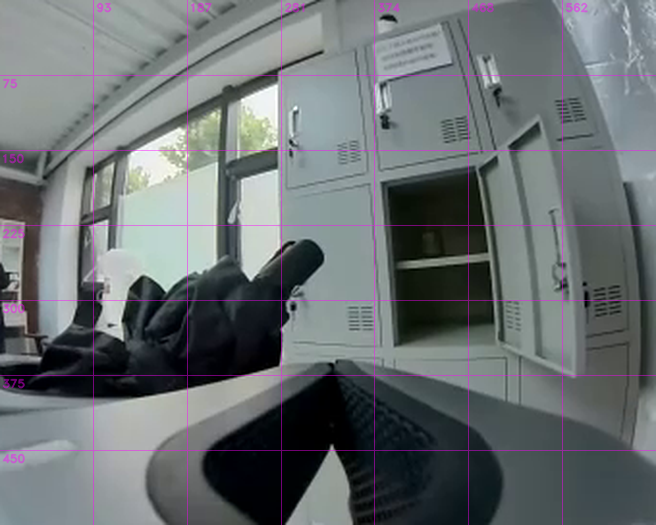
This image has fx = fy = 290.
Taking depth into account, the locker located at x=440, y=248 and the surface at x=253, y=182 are 1.31 m apart.
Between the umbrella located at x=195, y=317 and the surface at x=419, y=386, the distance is 0.13 m.
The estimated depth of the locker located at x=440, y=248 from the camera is 0.97 m.
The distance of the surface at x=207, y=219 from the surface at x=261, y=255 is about 0.63 m.
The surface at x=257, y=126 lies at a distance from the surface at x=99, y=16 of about 1.46 m.
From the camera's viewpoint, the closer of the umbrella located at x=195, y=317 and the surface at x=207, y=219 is the umbrella located at x=195, y=317.
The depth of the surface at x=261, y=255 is 1.77 m.
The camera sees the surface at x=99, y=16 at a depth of 1.28 m.
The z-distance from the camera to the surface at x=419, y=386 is 0.09 m.
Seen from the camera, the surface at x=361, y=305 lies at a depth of 0.73 m.
